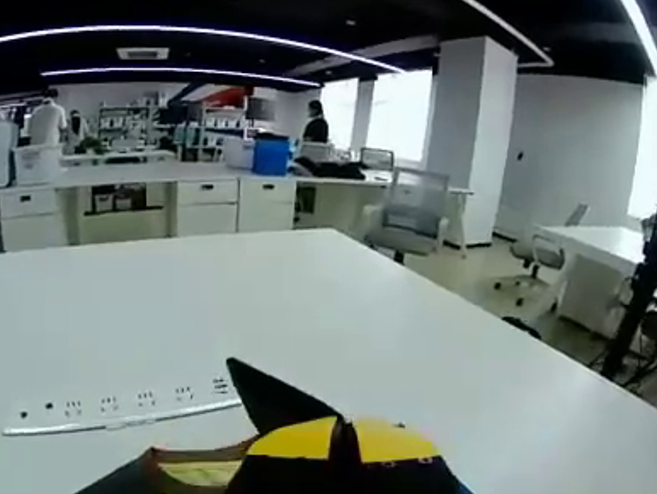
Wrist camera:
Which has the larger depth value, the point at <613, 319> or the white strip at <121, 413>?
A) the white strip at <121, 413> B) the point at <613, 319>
B

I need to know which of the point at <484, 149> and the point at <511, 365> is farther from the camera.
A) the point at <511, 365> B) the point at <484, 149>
B

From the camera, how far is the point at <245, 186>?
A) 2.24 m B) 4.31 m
A

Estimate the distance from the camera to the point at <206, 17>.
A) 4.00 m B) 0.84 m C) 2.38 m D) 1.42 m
A

